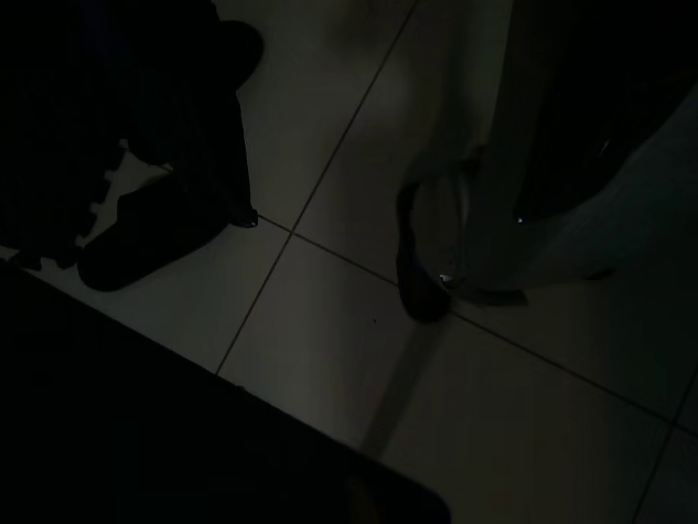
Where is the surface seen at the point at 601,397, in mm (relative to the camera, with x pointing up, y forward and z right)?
(-178, 562, 330)

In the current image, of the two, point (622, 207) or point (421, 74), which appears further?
point (421, 74)

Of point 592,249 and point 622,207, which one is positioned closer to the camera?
point 622,207

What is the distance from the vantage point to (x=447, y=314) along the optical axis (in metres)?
0.59

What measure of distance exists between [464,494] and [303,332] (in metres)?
0.30

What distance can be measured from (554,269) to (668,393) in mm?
468

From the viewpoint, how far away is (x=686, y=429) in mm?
549

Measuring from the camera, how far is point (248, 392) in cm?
59.8

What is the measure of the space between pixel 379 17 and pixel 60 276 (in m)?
0.62

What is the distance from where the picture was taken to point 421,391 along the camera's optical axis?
0.58m

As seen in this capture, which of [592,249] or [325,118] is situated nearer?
[592,249]

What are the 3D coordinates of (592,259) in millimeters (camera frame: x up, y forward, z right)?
(1, 227, 128)

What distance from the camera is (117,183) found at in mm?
670

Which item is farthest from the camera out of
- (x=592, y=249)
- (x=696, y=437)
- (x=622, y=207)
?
(x=696, y=437)

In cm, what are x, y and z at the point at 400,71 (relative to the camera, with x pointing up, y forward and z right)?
(27.7, 63.6, 7.5)

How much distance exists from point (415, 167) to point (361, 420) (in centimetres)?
35.8

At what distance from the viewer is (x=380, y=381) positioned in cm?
58.8

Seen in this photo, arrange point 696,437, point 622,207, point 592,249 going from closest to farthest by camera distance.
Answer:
point 622,207
point 592,249
point 696,437

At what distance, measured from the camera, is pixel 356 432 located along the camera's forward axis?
582 millimetres

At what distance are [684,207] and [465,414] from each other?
1.454 feet

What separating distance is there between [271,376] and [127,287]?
25.3 centimetres

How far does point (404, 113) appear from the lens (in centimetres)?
62.9

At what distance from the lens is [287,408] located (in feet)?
1.94
